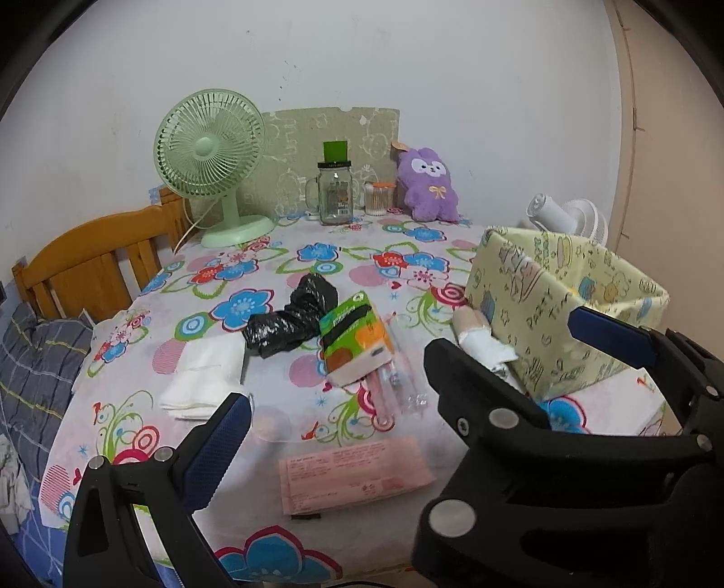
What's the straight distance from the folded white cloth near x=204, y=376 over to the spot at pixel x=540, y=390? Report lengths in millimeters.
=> 266 mm.
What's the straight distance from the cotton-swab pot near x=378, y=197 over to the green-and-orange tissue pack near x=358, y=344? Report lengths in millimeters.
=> 515 mm.
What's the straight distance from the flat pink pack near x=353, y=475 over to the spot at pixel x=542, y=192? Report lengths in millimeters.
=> 1043 mm.
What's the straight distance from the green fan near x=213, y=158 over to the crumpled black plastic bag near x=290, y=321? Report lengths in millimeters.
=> 357 mm.
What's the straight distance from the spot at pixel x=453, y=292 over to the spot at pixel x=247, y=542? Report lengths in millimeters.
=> 337 mm.
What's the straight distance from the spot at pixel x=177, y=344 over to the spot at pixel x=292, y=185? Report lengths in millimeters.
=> 526 mm.
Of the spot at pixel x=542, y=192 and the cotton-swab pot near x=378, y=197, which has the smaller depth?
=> The cotton-swab pot near x=378, y=197.
